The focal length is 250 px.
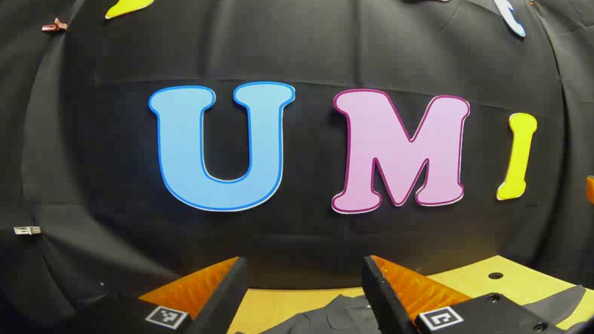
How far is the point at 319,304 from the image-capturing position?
568mm

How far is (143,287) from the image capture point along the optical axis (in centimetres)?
56.6

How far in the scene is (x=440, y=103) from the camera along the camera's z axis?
481mm

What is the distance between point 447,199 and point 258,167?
0.47 m

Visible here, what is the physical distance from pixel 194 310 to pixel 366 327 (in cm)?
55.5

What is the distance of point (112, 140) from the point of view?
1.599ft

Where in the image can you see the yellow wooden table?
(504,279)

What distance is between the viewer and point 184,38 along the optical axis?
463 mm

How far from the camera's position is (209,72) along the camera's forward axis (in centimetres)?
47.8

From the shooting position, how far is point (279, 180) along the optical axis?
0.51m

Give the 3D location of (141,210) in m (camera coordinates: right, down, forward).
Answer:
(-0.402, 0.135, 0.526)

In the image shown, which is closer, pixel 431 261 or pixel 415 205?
pixel 415 205

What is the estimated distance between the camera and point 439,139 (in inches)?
19.32

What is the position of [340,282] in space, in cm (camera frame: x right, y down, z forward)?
(12.0, 38.0, 61.3)

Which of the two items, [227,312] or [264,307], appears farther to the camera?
[264,307]

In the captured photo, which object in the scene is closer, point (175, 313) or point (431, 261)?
point (175, 313)

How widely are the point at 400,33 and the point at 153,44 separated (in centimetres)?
62.3

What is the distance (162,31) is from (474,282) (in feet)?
3.94
